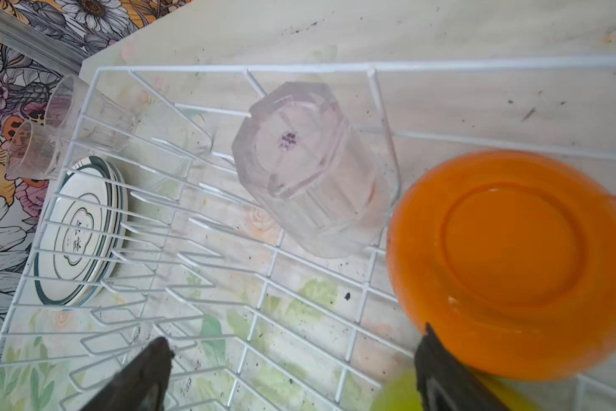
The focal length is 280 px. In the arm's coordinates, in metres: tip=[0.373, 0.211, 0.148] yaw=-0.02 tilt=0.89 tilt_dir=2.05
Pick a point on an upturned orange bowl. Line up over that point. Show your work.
Upturned orange bowl: pixel (516, 261)
Spot straight below the gripper: (384, 312)
Offset right in the picture ~ 0.074 m
Offset up in the picture ~ 0.028 m
Picture right, in the arm's axes = (cos(yaw), sin(yaw)) = (cos(-0.02), sin(-0.02)) = (1.000, -0.020)
Picture up, in the arm's axes = (-sin(yaw), cos(yaw)) = (0.020, 1.000)
Move = offset right * picture right + offset up * picture up = 0.074 * (1.000, -0.020) + 0.028 * (0.020, 1.000) = (0.075, 0.027) m
Target = tip + move = (0.373, 0.211) + (0.075, 0.027) = (0.448, 0.238) m
Length of the move = sqrt(0.075**2 + 0.027**2) = 0.080 m
Lined up already (within 0.02 m)? 0.080 >= 0.02, so no
